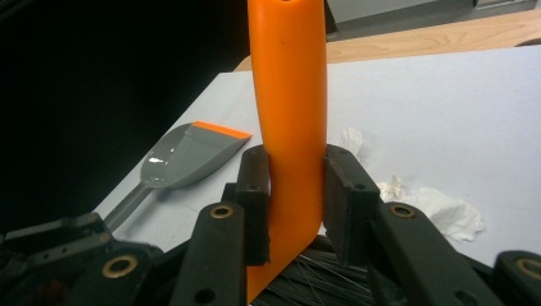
- Which is farther out, the spot at <440, 19> or the dustpan @ <192, 153>?
- the spot at <440, 19>
- Which is farther out, the spot at <350, 45> or the spot at <38, 170>?
- the spot at <38, 170>
- Which is farther out, the spot at <503, 128> or the spot at <33, 142>?
- the spot at <33, 142>
- Which is farther out, the spot at <474, 245> or the spot at <181, 214>?
- the spot at <181, 214>
- Now find how far the spot at <350, 45> is from the spot at <474, 245>.
- about 15.4 in
